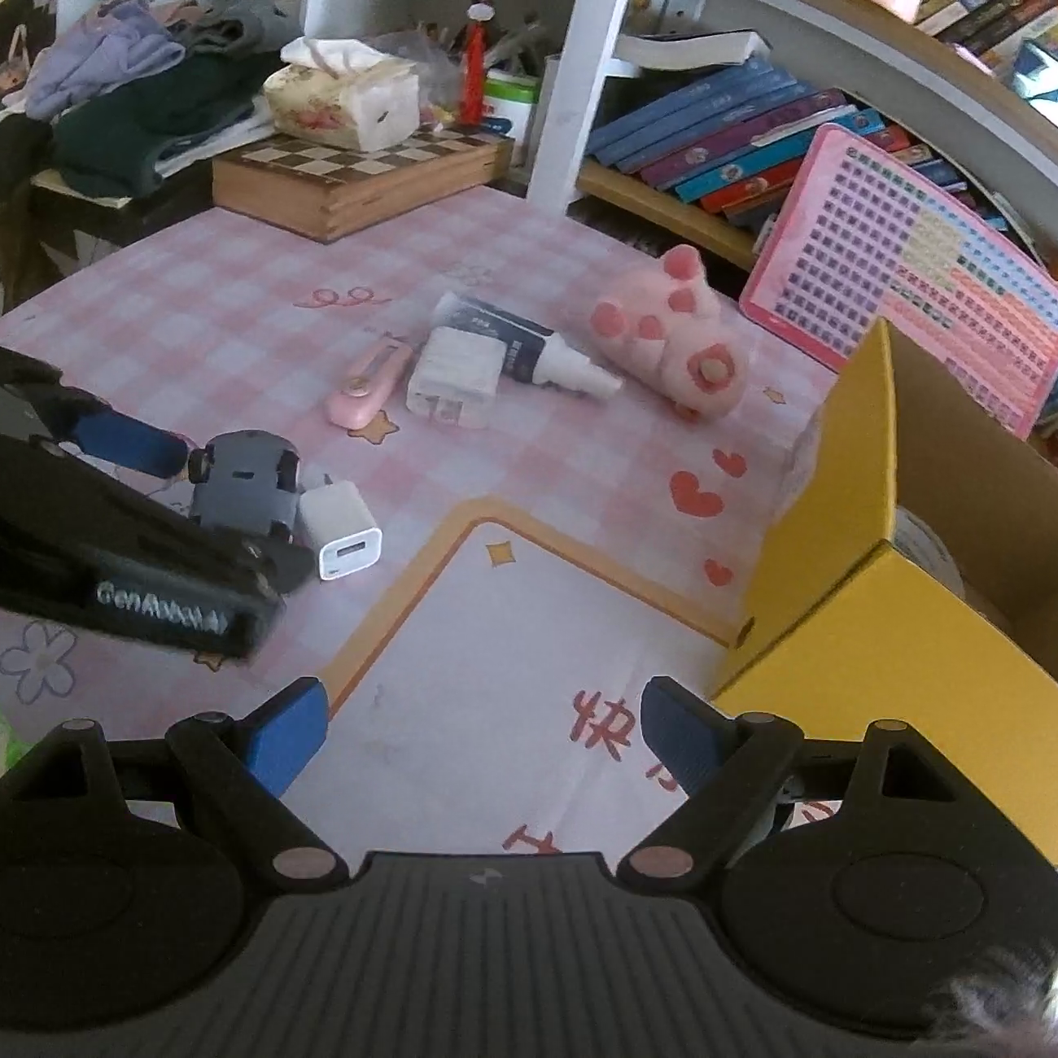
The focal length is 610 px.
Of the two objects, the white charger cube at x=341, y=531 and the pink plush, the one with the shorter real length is the white charger cube.
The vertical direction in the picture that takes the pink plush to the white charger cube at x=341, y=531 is down.
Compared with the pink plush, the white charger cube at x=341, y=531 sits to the left in the photo.
